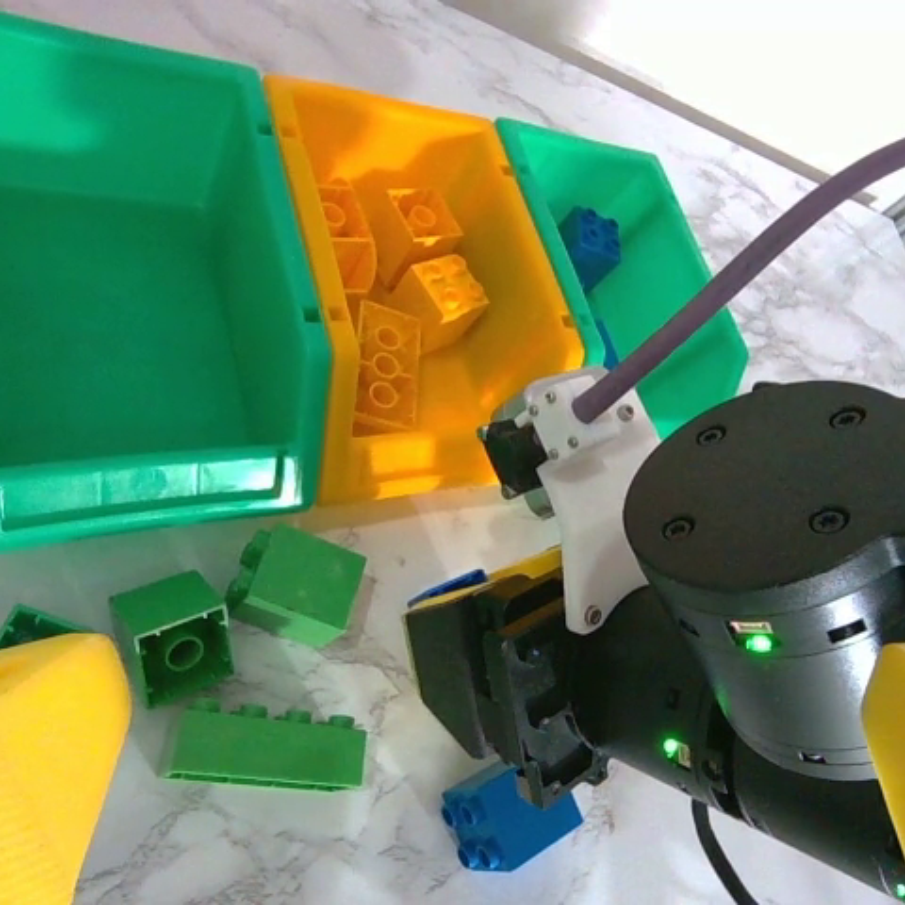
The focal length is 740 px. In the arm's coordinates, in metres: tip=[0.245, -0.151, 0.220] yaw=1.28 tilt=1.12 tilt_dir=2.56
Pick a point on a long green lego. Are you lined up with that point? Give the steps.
Long green lego: pixel (240, 745)
Where the gripper would land if lowered straight down: (182, 792)
Gap right in the picture ≈ 0.010 m
Gap up in the picture ≈ 0.013 m
Picture right, in the arm's axes = (cos(yaw), sin(yaw)) = (cos(1.28), sin(1.28)) = (0.287, 0.958)
Picture up, in the arm's axes = (-sin(yaw), cos(yaw)) = (-0.958, 0.287)
Move = gap right × picture right + gap up × picture up = 0.010 × (0.287, 0.958) + 0.013 × (-0.958, 0.287) = (-0.010, 0.013) m
New position = tip + move = (0.245, -0.151) + (-0.010, 0.013) = (0.235, -0.138) m
Distance to move = √((-0.010)² + 0.013²) = 0.016 m
Lined up (within 0.02 m)? 0.016 < 0.02, so yes
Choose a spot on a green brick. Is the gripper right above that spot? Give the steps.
Green brick: pixel (295, 585)
Where the gripper would land if lowered straight down: (182, 792)
Gap right in the picture ≈ 0.019 m
Gap up in the picture ≈ 0.069 m
Picture right, in the arm's axes = (cos(yaw), sin(yaw)) = (cos(1.28), sin(1.28)) = (0.287, 0.958)
Picture up, in the arm's axes = (-sin(yaw), cos(yaw)) = (-0.958, 0.287)
Move = gap right × picture right + gap up × picture up = 0.019 × (0.287, 0.958) + 0.069 × (-0.958, 0.287) = (-0.061, 0.038) m
New position = tip + move = (0.245, -0.151) + (-0.061, 0.038) = (0.184, -0.113) m
Distance to move = √((-0.061)² + 0.038²) = 0.072 m
Lined up (within 0.02 m)? 0.072 ≥ 0.02, so no
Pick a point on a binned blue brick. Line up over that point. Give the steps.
Binned blue brick: pixel (589, 234)
Where the gripper would land if lowered straight down: (182, 792)
Gap right in the picture ≈ 0.155 m
Gap up in the picture ≈ 0.305 m
Picture right, in the arm's axes = (cos(yaw), sin(yaw)) = (cos(1.28), sin(1.28)) = (0.287, 0.958)
Picture up, in the arm's axes = (-sin(yaw), cos(yaw)) = (-0.958, 0.287)
Move = gap right × picture right + gap up × picture up = 0.155 × (0.287, 0.958) + 0.305 × (-0.958, 0.287) = (-0.248, 0.236) m
New position = tip + move = (0.245, -0.151) + (-0.248, 0.236) = (-0.003, 0.085) m
Distance to move = √((-0.248)² + 0.236²) = 0.342 m
Lined up before moving (within 0.02 m)? 0.342 ≥ 0.02, so no
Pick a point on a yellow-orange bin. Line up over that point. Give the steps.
Yellow-orange bin: pixel (379, 146)
Where the gripper would land if lowered straight down: (182, 792)
Gap right in the picture ≈ 0.019 m
Gap up in the picture ≈ 0.279 m
Picture right, in the arm's axes = (cos(yaw), sin(yaw)) = (cos(1.28), sin(1.28)) = (0.287, 0.958)
Picture up, in the arm's axes = (-sin(yaw), cos(yaw)) = (-0.958, 0.287)
Move = gap right × picture right + gap up × picture up = 0.019 × (0.287, 0.958) + 0.279 × (-0.958, 0.287) = (-0.262, 0.098) m
New position = tip + move = (0.245, -0.151) + (-0.262, 0.098) = (-0.017, -0.053) m
Distance to move = √((-0.262)² + 0.098²) = 0.280 m
Lined up before moving (within 0.02 m)? 0.280 ≥ 0.02, so no
